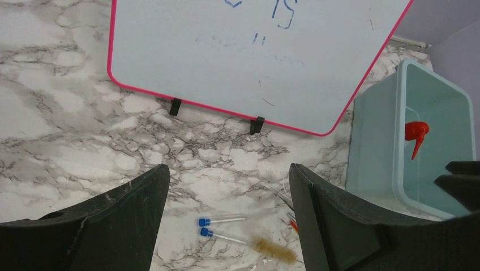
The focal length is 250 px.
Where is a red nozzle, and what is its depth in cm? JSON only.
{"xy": [417, 129], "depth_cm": 44.2}
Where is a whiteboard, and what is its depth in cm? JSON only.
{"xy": [270, 58], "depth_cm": 39.7}
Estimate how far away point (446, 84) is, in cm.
51.1
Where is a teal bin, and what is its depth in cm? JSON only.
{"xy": [414, 96], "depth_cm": 56.6}
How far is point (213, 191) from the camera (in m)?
0.426
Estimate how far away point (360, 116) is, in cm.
55.3
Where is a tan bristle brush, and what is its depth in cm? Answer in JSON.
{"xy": [260, 244], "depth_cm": 43.7}
